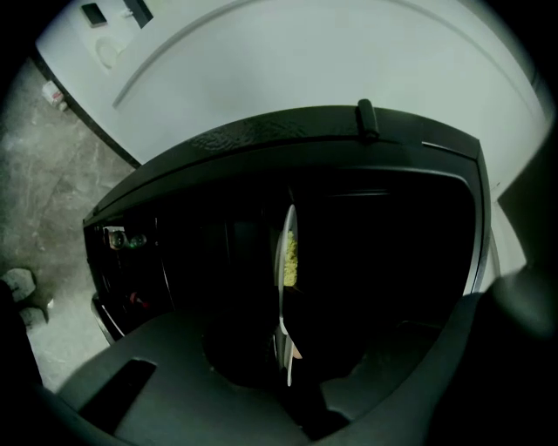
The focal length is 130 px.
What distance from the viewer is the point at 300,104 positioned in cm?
32.3

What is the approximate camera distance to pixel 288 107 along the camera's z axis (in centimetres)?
33.4

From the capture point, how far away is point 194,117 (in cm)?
33.7

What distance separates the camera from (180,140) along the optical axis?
0.39 m

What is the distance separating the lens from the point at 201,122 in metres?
0.35

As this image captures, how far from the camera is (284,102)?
0.32 meters
